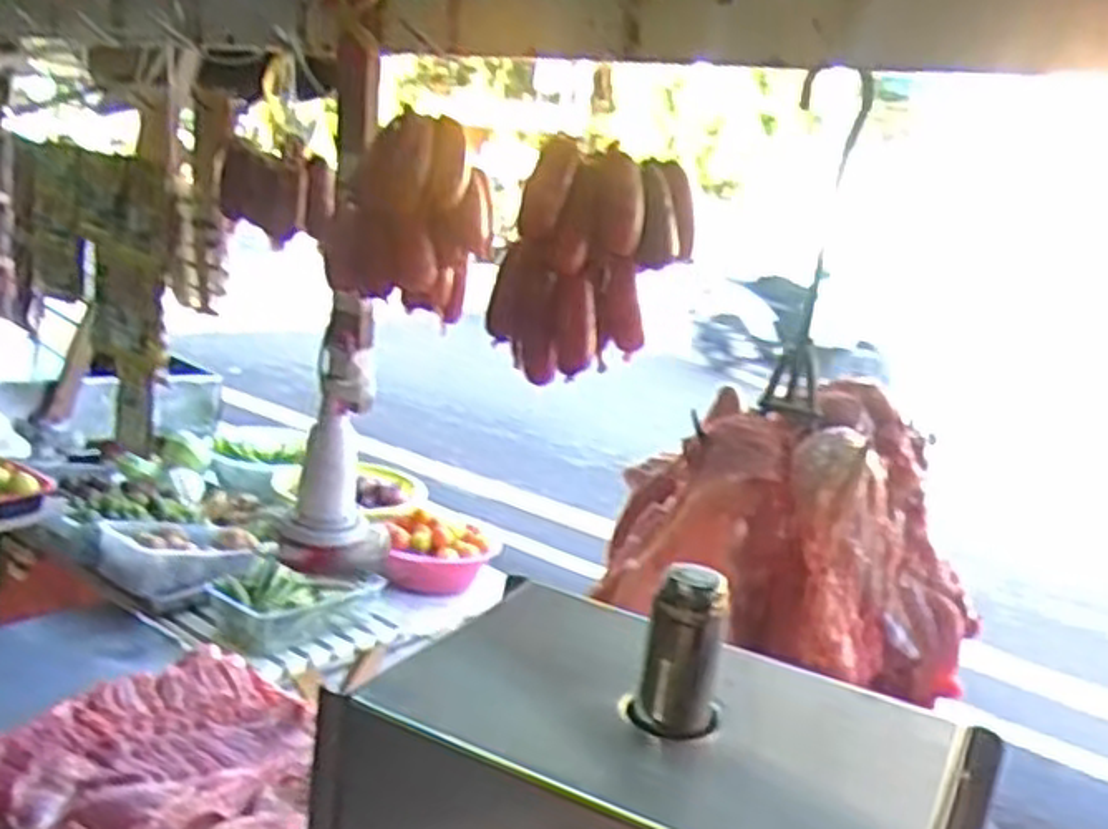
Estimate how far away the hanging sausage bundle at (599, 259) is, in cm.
73.6
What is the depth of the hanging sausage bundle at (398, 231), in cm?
82.8
